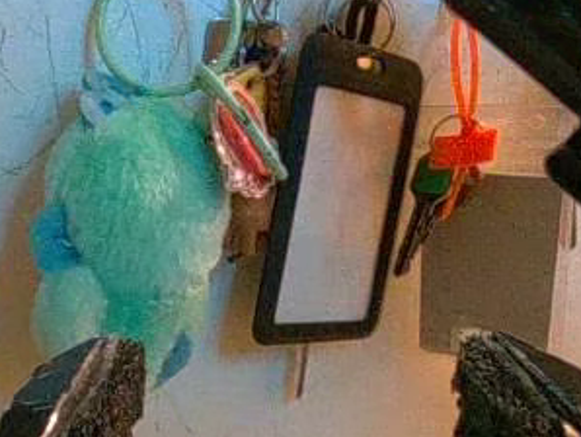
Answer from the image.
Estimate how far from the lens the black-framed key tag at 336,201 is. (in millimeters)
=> approximately 221 mm
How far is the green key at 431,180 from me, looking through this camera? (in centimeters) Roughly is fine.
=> approximately 24 cm
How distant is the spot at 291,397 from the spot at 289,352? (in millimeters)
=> approximately 15 mm
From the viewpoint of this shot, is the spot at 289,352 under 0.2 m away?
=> no
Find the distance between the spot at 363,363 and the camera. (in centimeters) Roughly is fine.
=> approximately 25 cm
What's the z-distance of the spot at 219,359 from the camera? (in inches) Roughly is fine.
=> approximately 9 in
